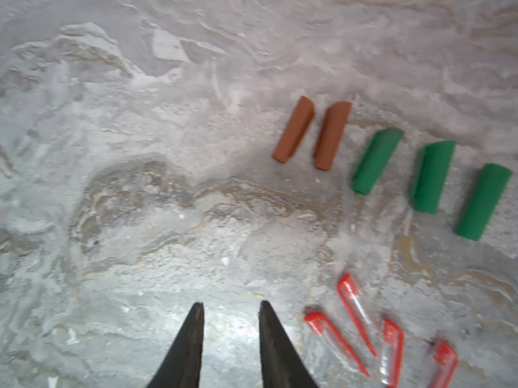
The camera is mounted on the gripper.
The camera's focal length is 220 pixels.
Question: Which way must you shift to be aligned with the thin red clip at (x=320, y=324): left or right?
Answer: right

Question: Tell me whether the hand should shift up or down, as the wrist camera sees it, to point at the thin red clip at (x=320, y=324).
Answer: down

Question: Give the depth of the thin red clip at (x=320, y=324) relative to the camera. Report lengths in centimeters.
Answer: 15.3

